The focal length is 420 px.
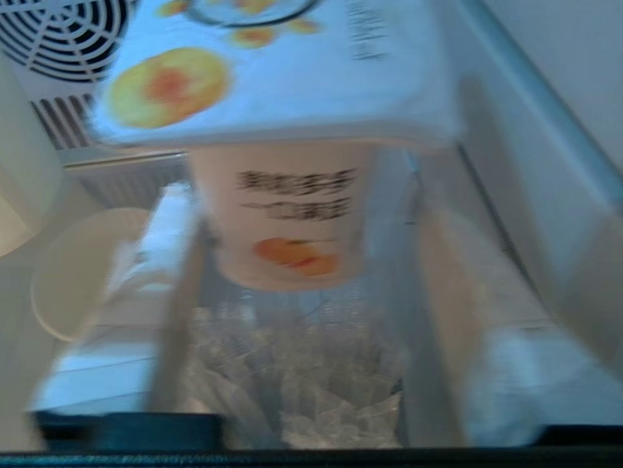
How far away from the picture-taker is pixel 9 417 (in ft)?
0.756

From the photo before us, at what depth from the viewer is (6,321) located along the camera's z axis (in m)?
0.263

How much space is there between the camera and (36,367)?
0.245m

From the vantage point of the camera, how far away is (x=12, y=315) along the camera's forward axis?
26.6 cm

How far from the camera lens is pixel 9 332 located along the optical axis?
0.851ft
